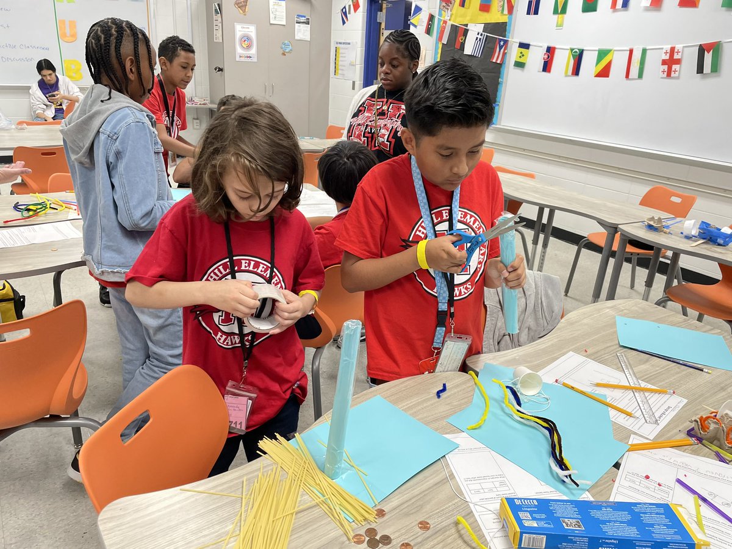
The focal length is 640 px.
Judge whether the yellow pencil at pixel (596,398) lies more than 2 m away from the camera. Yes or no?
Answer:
No
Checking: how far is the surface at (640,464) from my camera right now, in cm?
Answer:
94.5 cm
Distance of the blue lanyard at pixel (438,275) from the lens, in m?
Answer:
1.154 m
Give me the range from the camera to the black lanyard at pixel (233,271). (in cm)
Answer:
109.4 cm
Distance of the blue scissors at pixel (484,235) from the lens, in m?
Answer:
1.030 m
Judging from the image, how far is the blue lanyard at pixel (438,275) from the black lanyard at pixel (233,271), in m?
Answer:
0.363 m
